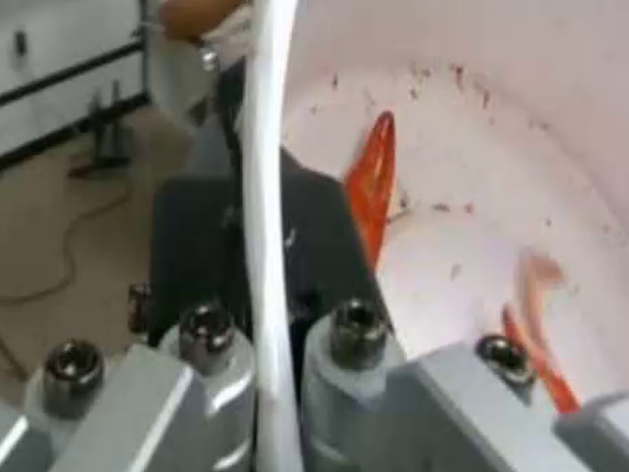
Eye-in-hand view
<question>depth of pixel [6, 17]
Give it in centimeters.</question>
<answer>260.8 cm.</answer>
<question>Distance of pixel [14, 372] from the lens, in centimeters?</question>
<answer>186.7 cm.</answer>
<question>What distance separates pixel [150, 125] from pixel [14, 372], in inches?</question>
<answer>59.0 in.</answer>
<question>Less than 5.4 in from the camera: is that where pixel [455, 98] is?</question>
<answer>No.</answer>
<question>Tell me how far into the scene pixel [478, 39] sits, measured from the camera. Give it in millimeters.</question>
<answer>236 mm.</answer>
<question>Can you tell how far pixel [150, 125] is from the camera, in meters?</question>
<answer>3.183 m.</answer>
